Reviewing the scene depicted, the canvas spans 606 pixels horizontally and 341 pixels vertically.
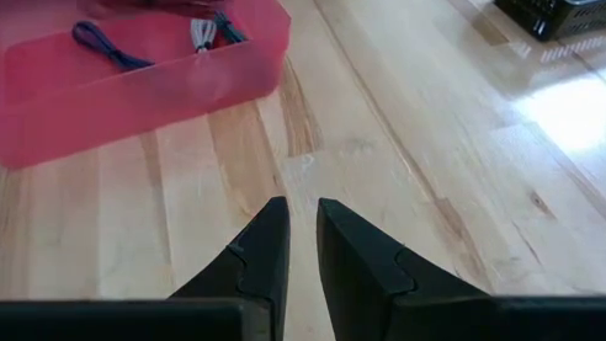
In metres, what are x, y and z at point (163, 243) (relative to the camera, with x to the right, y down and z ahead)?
(-0.094, 0.049, 0.266)

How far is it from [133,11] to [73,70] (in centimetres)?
9.6

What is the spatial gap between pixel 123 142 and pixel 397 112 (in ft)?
0.747

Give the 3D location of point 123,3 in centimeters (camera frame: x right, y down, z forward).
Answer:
(-18.6, -17.4, 39.4)

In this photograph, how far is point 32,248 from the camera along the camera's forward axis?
25.8 centimetres

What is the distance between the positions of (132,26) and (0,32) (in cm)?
12.3

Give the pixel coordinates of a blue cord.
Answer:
[107,44]

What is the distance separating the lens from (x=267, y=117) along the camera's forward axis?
0.335m

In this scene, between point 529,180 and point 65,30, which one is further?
point 65,30

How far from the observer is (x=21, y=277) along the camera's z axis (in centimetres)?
24.6

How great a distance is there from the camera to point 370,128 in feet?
1.096

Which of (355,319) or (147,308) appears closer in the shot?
(147,308)

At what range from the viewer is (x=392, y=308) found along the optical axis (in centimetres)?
6.3

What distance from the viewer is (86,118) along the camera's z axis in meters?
0.279

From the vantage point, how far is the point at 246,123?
0.331 metres

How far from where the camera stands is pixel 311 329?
24.1 centimetres

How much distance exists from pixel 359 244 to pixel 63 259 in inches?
9.74

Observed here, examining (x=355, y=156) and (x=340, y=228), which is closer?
(x=340, y=228)
